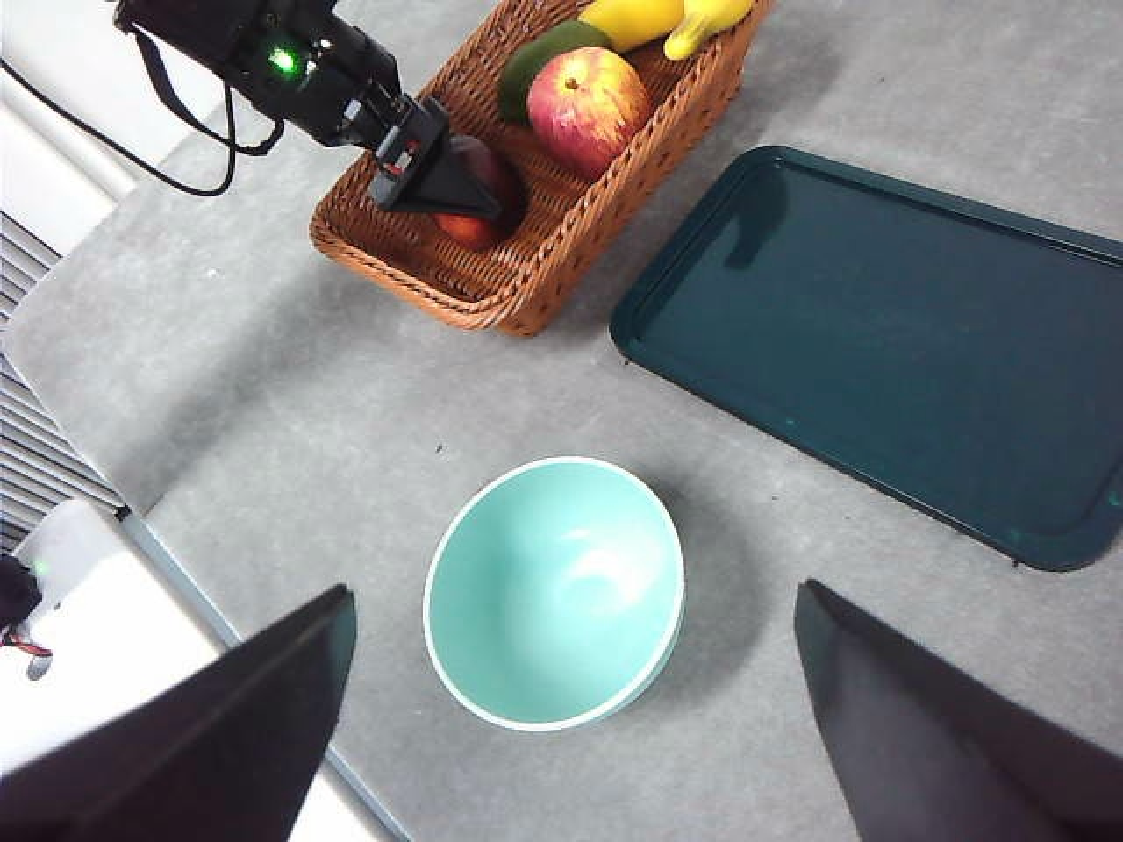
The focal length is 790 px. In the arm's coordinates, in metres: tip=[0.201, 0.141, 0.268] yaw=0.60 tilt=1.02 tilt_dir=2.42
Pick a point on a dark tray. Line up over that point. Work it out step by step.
Dark tray: at (886, 342)
Where the gripper would land: (805, 825)
Offset right in the picture ≈ 0.074 m
Offset up in the picture ≈ 0.212 m
Picture right, in the arm's axes = (cos(yaw), sin(yaw)) = (cos(0.60), sin(0.60)) = (0.825, 0.565)
Picture up, in the arm's axes = (-sin(yaw), cos(yaw)) = (-0.565, 0.825)
Move = offset right × picture right + offset up × picture up = 0.074 × (0.825, 0.565) + 0.212 × (-0.565, 0.825) = (-0.059, 0.217) m
Goal = tip + move = (0.201, 0.141) + (-0.059, 0.217) = (0.142, 0.358) m
Distance to move = √((-0.059)² + 0.217²) = 0.225 m
Lined up already (within 0.02 m)? 0.225 ≥ 0.02, so no
